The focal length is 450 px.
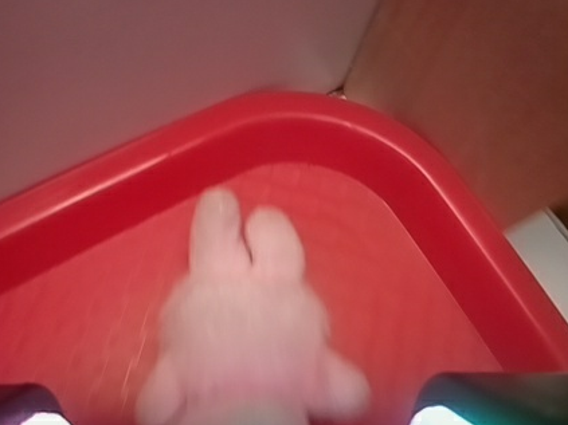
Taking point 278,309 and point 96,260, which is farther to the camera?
point 96,260

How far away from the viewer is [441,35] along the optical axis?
0.134m

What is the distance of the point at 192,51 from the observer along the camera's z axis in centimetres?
12.6

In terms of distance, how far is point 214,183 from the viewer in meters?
0.153

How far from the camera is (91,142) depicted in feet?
0.426

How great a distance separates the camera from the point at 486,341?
14.5 cm

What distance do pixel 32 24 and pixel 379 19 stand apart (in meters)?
0.105

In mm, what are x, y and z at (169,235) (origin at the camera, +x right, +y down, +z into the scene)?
(-37, 7, 141)

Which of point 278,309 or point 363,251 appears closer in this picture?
point 278,309

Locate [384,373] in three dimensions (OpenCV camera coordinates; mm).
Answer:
(31, 49, 134)

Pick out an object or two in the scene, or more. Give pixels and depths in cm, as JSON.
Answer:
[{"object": "bunny", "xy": [238, 382], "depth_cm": 10.0}]

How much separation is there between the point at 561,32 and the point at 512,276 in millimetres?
68

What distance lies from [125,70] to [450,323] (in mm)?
125

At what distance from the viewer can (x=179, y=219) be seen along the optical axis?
0.145m

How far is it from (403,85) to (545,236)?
78mm

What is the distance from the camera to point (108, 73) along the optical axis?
0.374 ft

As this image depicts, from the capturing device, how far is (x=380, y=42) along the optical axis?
0.154m

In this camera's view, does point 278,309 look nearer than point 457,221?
Yes
